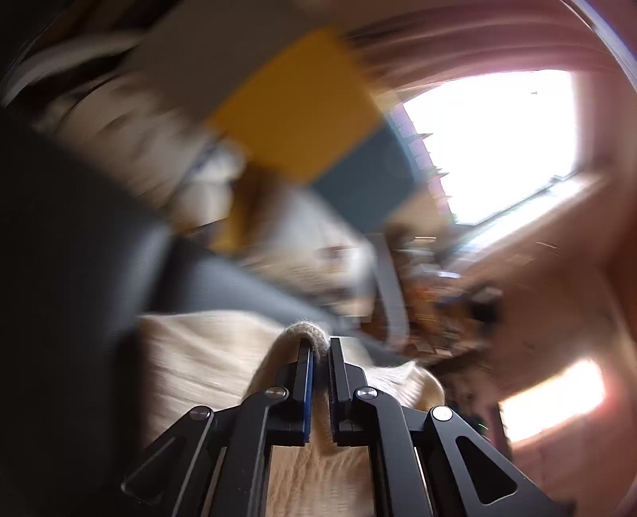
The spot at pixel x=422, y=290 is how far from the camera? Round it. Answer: 52 inches
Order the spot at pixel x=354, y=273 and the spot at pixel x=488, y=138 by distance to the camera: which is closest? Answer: the spot at pixel x=354, y=273
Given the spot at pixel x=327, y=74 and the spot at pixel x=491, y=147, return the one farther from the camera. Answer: the spot at pixel x=491, y=147
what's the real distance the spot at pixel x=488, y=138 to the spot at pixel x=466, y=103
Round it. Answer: 11 inches
